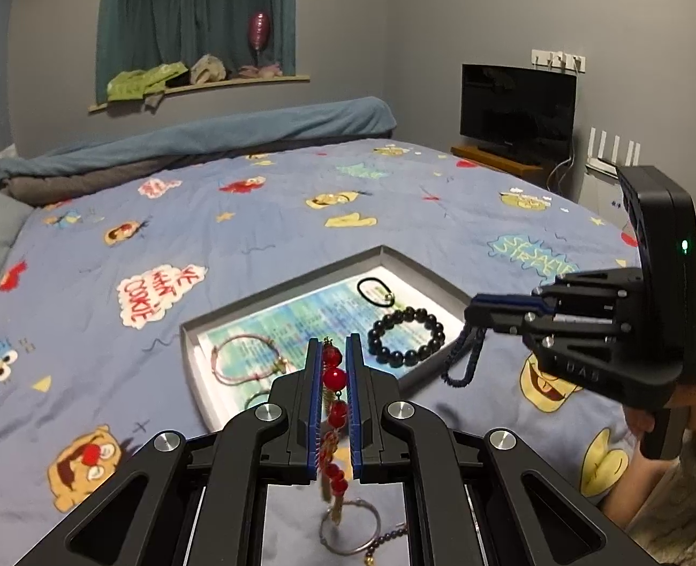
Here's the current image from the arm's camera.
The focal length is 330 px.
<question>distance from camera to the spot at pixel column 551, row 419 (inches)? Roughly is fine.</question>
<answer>11</answer>
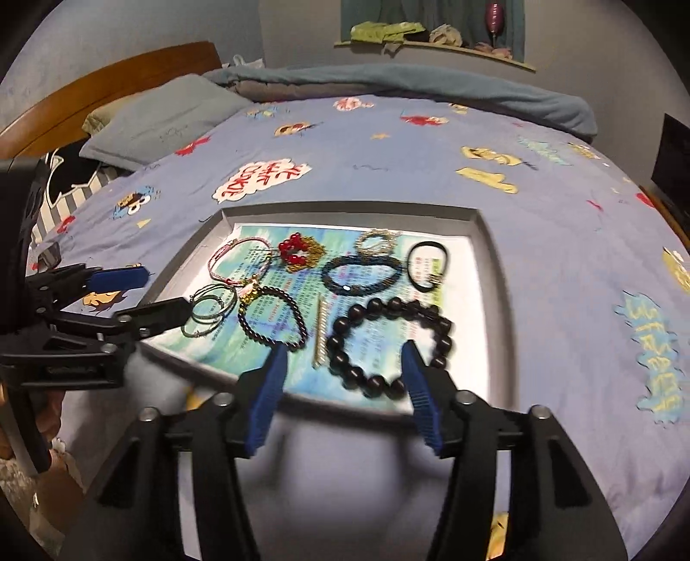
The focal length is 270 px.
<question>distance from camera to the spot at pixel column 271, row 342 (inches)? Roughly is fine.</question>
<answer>8</answer>
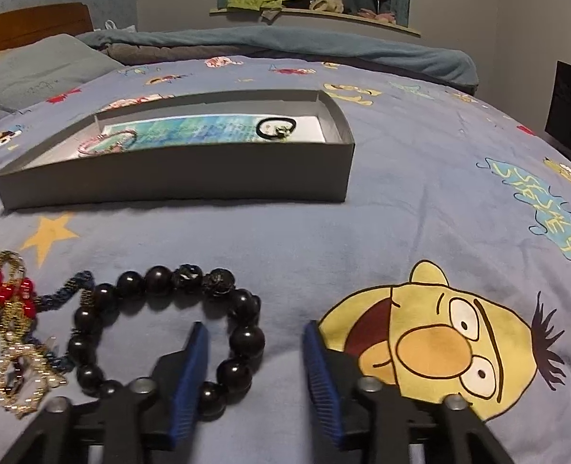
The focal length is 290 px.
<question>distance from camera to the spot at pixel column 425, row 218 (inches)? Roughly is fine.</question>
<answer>6</answer>
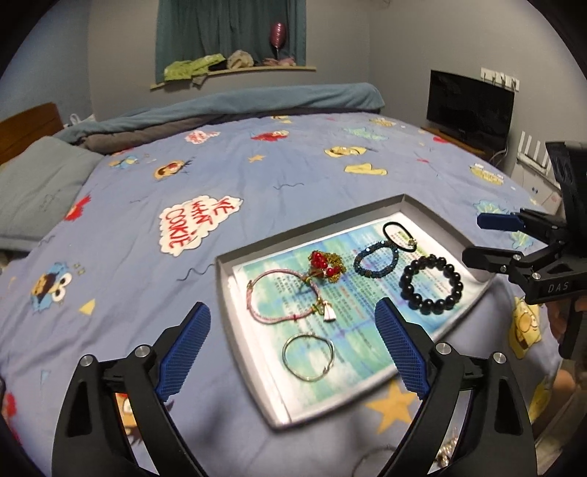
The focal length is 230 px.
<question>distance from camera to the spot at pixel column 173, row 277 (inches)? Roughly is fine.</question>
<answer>10</answer>
